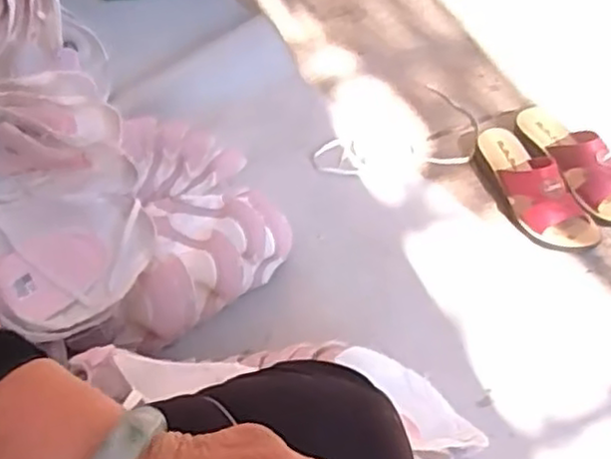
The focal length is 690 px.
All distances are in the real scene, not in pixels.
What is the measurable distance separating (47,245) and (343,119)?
20.42 inches

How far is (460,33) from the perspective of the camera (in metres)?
1.223

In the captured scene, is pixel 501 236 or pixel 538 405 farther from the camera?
pixel 501 236

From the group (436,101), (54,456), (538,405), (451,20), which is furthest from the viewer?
(451,20)

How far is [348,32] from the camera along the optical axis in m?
1.241

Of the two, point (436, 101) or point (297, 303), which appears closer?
point (297, 303)

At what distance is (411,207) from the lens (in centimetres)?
99.1

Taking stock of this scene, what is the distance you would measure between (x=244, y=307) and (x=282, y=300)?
2.02 inches

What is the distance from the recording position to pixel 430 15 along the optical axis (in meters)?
1.246

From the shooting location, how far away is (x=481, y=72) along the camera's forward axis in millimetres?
1158

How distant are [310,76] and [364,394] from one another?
868 millimetres

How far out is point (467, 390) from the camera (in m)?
0.828

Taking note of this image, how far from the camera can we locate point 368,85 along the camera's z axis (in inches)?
45.51

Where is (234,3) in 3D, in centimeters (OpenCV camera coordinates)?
(-13.5, -42.9, 130.3)

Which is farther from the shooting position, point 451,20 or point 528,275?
point 451,20

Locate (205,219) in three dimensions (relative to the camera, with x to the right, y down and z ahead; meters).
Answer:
(-0.123, -0.013, 0.847)

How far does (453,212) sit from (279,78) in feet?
1.204

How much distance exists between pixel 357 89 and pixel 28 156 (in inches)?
22.38

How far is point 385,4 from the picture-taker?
127.2 centimetres

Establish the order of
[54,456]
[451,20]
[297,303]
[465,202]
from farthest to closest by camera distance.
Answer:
[451,20], [465,202], [297,303], [54,456]

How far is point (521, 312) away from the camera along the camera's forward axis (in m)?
0.905

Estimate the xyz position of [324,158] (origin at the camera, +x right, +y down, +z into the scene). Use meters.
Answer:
(0.029, -0.108, 1.044)

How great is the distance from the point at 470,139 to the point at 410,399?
1.533 feet
